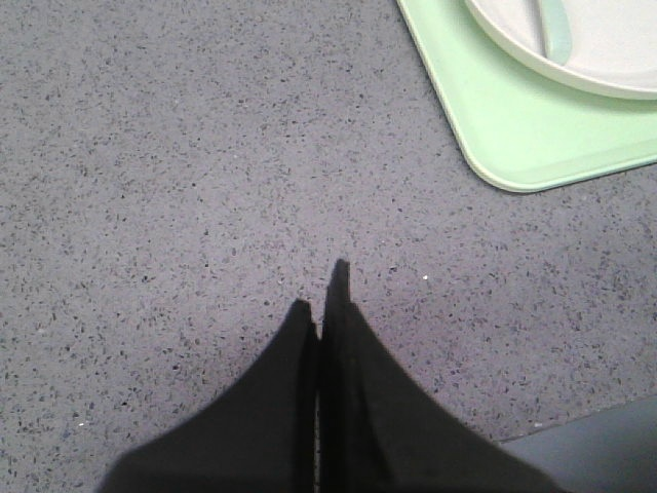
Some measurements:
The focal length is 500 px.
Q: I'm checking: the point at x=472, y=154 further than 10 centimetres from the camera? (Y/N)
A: Y
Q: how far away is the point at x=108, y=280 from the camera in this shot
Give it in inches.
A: 11 inches
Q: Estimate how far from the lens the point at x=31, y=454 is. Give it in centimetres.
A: 24 centimetres
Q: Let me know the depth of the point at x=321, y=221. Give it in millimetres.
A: 293 millimetres
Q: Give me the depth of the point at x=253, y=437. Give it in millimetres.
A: 65 millimetres
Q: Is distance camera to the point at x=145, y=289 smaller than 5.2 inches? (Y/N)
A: N
